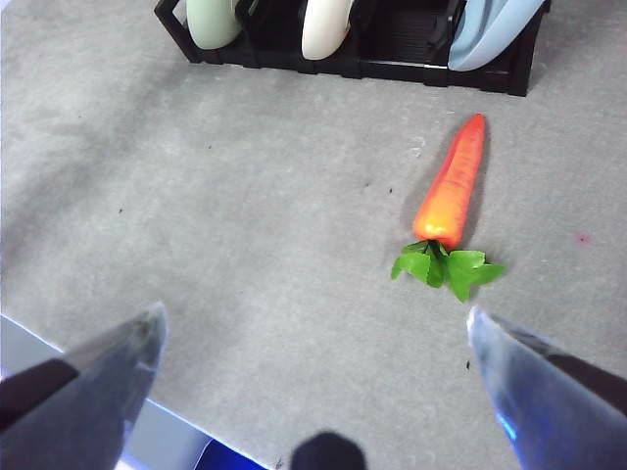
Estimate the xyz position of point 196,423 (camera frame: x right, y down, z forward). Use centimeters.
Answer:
(-10.6, 16.1, 37.6)

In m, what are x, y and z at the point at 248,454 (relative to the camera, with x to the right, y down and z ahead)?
(-0.058, 0.177, 0.355)

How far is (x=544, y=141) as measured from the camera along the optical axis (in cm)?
39.0

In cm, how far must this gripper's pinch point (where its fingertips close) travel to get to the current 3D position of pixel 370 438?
24.1

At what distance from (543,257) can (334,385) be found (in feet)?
0.64

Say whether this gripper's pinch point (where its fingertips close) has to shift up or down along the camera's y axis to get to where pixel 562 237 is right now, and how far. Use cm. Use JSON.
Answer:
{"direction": "up", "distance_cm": 2.3}

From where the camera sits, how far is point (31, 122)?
61.3 cm

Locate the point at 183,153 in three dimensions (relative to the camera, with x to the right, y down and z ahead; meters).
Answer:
(-0.158, -0.092, 0.508)

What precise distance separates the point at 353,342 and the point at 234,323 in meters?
0.11

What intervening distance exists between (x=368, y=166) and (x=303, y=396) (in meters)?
0.22

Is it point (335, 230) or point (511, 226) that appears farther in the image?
point (335, 230)

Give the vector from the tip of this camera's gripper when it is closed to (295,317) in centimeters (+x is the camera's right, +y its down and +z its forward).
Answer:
(-2.3, 4.9, 25.6)

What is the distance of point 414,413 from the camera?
33.3 centimetres

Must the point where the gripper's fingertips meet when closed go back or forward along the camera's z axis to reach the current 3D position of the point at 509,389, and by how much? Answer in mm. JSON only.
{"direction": "back", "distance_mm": 22}

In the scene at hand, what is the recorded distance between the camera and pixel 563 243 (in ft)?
1.15

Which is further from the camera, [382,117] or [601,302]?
[382,117]

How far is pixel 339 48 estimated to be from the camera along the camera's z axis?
464mm

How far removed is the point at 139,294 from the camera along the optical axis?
0.45 metres

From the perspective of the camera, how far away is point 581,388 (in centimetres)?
8.7

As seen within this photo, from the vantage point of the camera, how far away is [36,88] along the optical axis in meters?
0.64

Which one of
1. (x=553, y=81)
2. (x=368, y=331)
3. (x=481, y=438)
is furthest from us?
(x=553, y=81)

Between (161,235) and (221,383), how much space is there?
174 mm

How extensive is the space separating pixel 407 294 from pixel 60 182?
44.6cm

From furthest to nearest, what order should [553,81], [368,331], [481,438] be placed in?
[553,81], [368,331], [481,438]

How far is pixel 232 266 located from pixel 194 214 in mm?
81

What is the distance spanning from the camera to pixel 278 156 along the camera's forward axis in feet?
1.53

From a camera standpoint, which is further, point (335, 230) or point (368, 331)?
point (335, 230)
